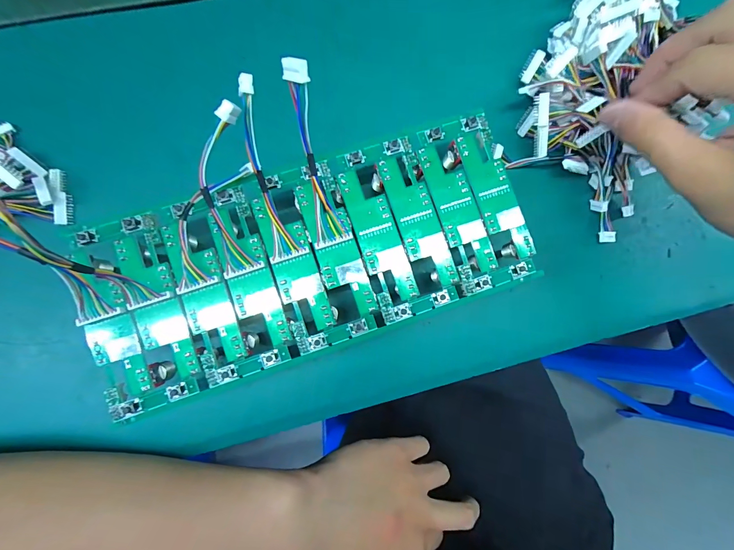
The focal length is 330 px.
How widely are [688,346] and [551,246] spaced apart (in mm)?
603

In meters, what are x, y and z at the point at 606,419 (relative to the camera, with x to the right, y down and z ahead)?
(0.712, 0.431, 0.978)

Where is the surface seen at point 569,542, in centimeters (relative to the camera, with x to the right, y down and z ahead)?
(17.9, 23.7, 29.0)

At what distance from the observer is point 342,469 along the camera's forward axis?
22.8cm

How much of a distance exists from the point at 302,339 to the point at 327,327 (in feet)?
0.049

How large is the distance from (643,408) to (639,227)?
88.2cm

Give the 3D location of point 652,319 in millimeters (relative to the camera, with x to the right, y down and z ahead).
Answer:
(215, 34, 247)

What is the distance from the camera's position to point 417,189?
0.195 m

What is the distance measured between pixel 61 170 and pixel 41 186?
17 mm

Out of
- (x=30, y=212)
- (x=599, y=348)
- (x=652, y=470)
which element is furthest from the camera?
(x=652, y=470)

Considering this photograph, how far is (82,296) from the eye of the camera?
0.526 feet

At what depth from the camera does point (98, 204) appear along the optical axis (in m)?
0.246

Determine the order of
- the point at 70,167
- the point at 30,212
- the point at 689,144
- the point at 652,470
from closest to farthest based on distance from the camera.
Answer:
the point at 689,144 < the point at 30,212 < the point at 70,167 < the point at 652,470

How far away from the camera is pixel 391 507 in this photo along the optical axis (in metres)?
0.229

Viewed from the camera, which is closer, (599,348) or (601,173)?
(601,173)

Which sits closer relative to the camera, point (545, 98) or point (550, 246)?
point (545, 98)

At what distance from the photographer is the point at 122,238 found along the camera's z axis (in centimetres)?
17.7

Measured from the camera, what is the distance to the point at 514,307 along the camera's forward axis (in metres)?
0.235

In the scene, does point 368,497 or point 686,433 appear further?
point 686,433

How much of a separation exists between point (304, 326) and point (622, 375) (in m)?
0.893

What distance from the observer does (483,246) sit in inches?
7.70

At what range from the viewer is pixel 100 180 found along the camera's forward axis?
25.4 centimetres

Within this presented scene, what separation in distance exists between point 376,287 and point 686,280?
24.3cm
